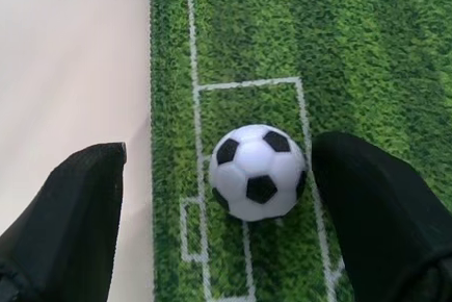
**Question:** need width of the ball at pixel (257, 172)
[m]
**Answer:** I'd estimate 0.021 m.

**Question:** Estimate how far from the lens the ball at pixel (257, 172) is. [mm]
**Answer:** Close to 87 mm.

